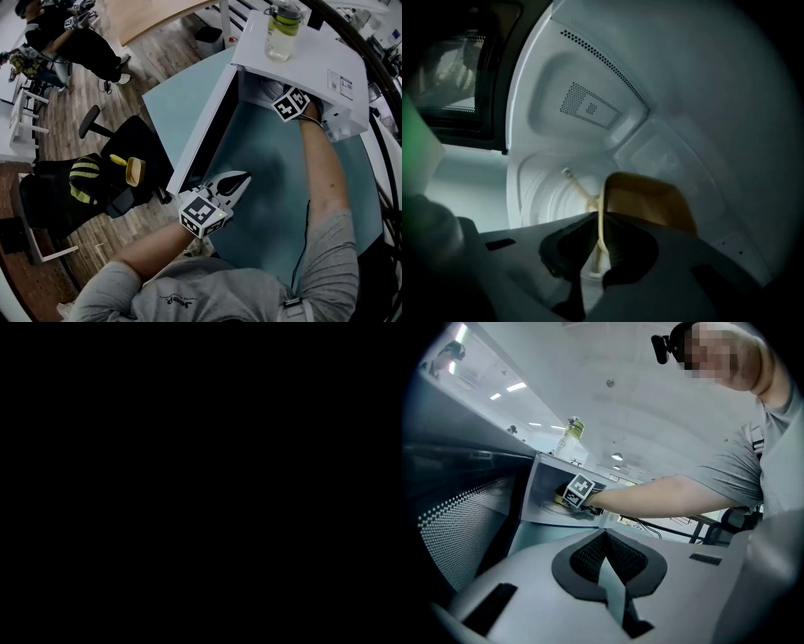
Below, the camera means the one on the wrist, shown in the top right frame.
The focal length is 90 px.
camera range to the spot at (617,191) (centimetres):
14.7
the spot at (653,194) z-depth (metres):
0.159
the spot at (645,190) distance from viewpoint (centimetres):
15.6
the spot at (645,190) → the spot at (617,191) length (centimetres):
5.2
